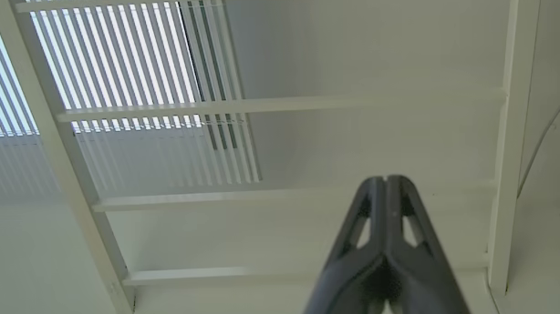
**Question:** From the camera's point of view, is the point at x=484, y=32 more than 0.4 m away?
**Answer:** yes

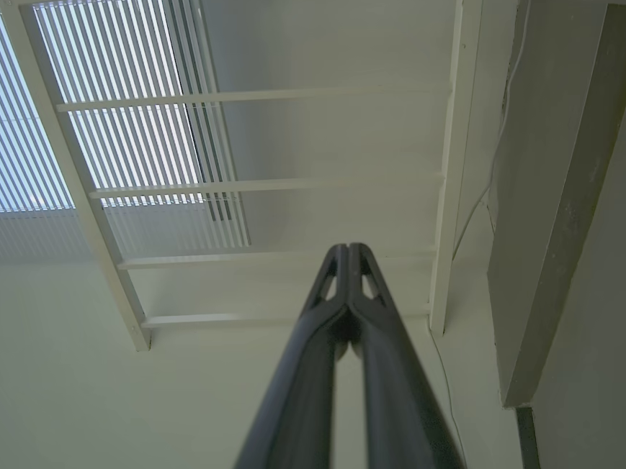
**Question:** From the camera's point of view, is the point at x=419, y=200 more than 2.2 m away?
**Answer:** no

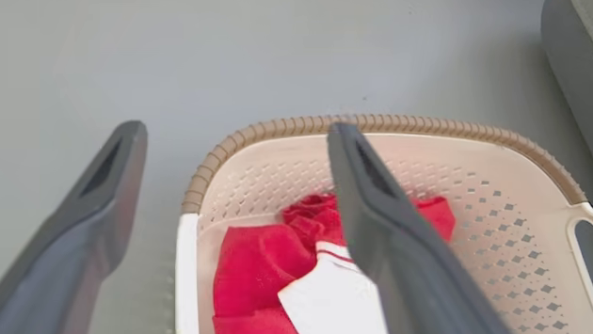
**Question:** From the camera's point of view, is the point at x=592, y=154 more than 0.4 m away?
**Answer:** yes

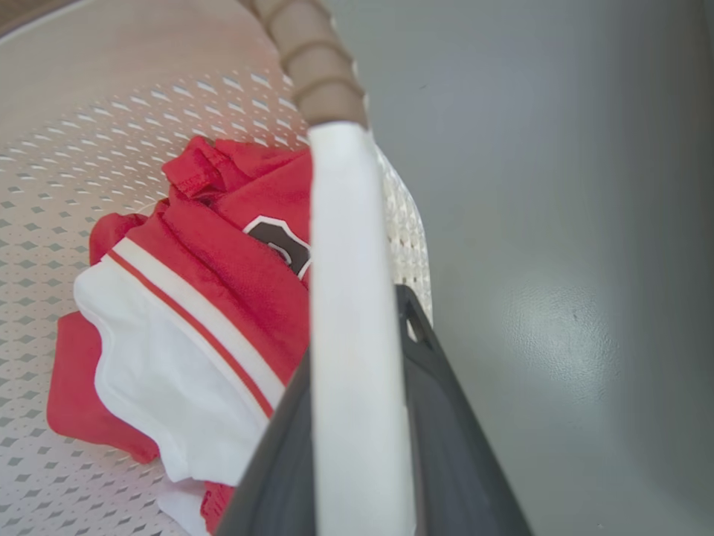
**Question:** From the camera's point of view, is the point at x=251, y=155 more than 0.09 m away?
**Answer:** yes

